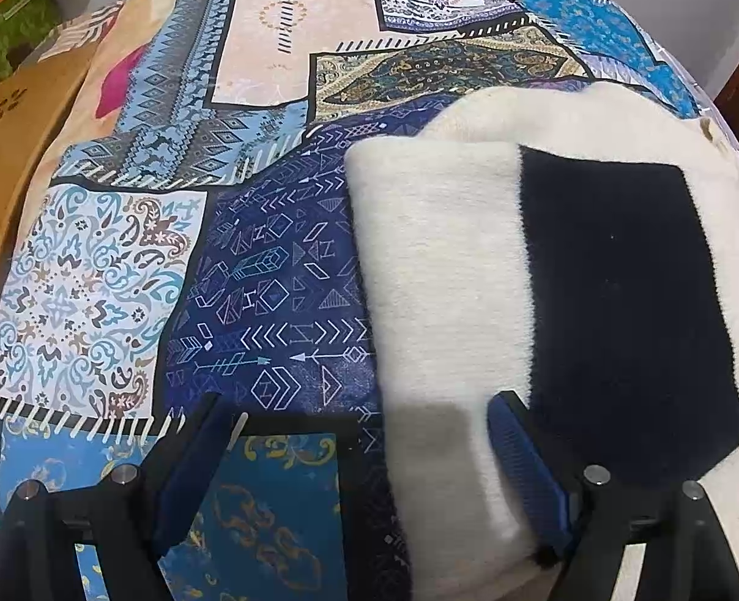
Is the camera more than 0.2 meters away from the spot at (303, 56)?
Yes.

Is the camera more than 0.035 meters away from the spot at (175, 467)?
Yes.

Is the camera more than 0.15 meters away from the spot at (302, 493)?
No.

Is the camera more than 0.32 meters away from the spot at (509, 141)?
No.

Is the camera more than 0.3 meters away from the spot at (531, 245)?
No.

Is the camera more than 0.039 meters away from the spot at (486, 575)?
Yes.

